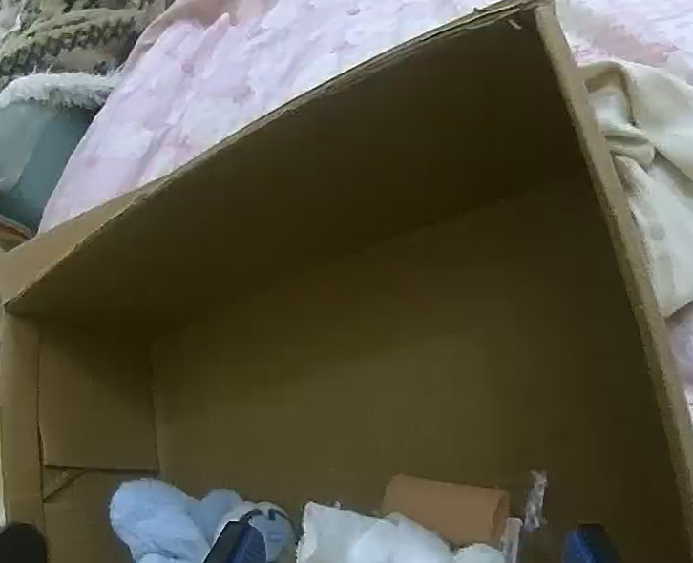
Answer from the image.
Prompt: depth from camera for the tan roll at <447, 503>
Tell me briefly.
Response: Maybe 20.2 centimeters.

Prompt: Is the cream cloth at <671, 174> less than 10 centimeters from the camera?
Response: no

Prompt: The tan roll at <447, 503> is how far from the cream cloth at <671, 174>? Tell me briefly.
Response: About 17.9 centimeters apart.

Prompt: I'm wondering how far the spot at <680, 21> is from the spot at <573, 524>. Tell me briefly.
Response: Approximately 33.4 centimeters.

